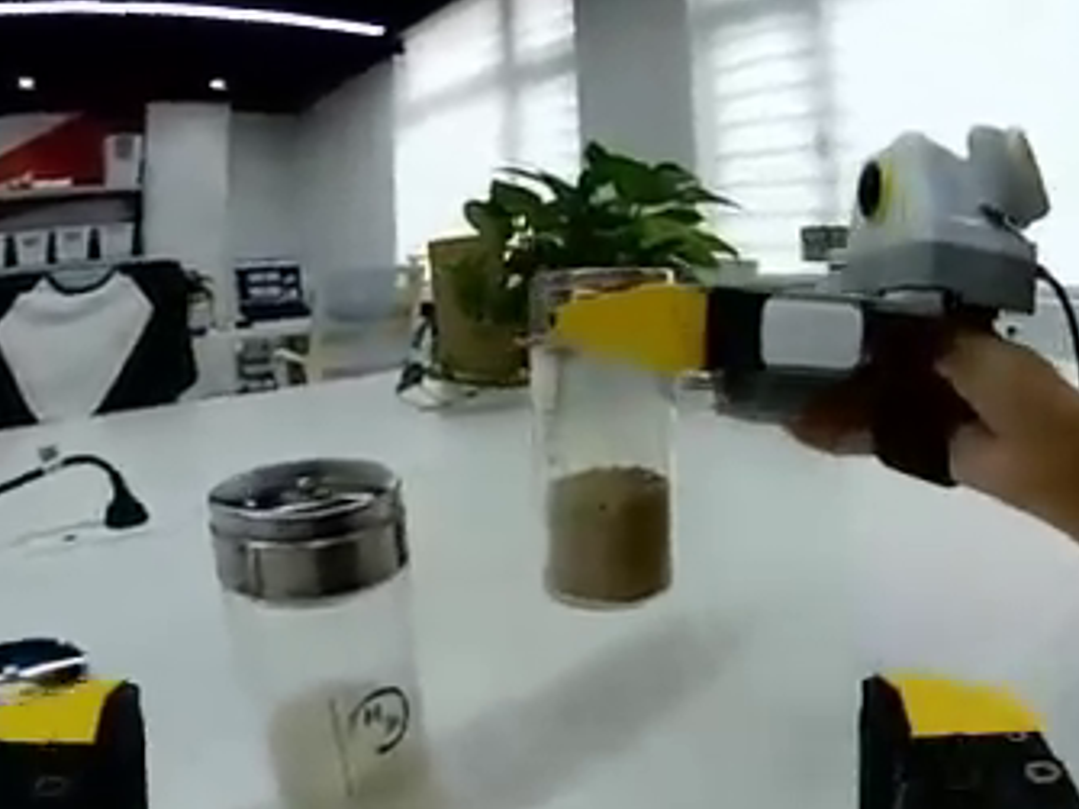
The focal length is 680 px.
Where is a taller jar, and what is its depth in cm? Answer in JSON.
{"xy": [603, 414], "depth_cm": 23.1}
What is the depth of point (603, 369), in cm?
22.8
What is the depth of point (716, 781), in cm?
21.0
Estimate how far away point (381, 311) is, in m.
2.70
